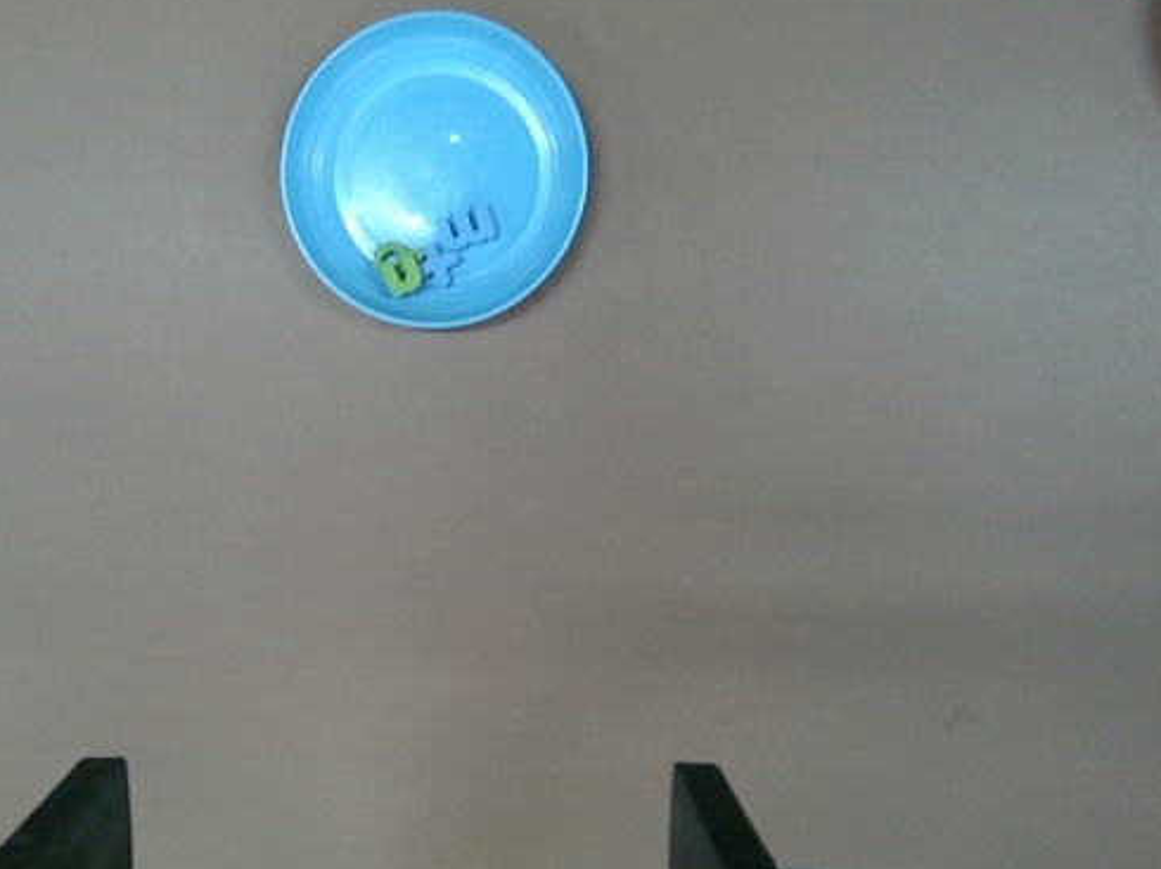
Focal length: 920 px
Determine the physical width of the blue plate. Answer in centimeters. No need to be exact. Reply in plain English.

Around 20 centimetres, I'd say.

Based on this photo, what's the distance between the green letter located at [399, 264] and the blue plate located at [403, 126], in centimeters? No need to be exact. Reply in plain English.

Best guess: 9 centimetres.

